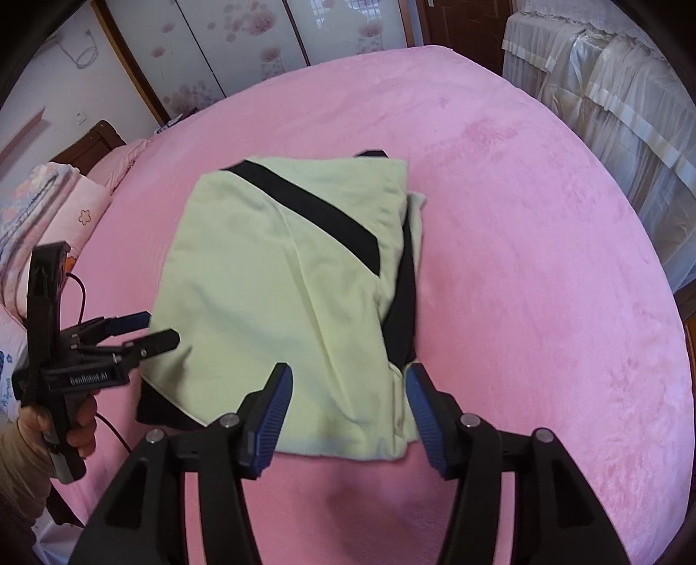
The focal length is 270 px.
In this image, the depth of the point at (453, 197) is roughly two hundred fifty-nine millimetres.
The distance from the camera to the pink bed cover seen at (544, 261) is one hundred ninety-six millimetres.
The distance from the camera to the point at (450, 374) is one hundred eighty millimetres.
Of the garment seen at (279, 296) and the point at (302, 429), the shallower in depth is the point at (302, 429).
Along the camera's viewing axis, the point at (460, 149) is two hundred ninety-eight millimetres out.
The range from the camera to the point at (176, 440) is sixty-seven millimetres.
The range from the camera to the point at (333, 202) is two hundred forty-two millimetres.
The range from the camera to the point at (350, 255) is two hundred twenty-five millimetres.
